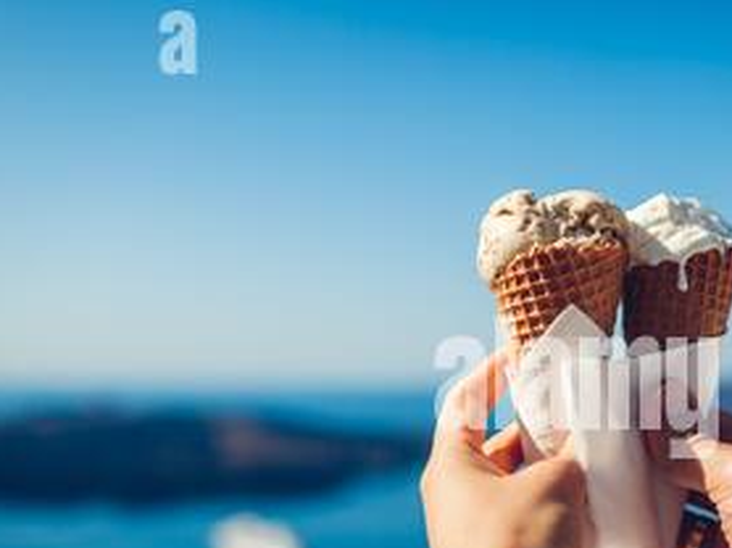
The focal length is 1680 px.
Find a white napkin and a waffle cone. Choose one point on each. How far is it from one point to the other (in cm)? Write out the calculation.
White napkin: pixel (609, 459), depth ≈ 70.3 cm
Waffle cone: pixel (559, 285), depth ≈ 70.5 cm
Offset across the image ≈ 7.6 cm
Depth offset = 70.5 - 70.3 = 0.2 cm
Total distance = √(offset across the image² + depth offset²) = √(7.6² + 0.2²) = 7.6 cm
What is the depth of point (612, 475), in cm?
70.2
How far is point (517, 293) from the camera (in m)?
0.717
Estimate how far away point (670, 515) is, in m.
0.730
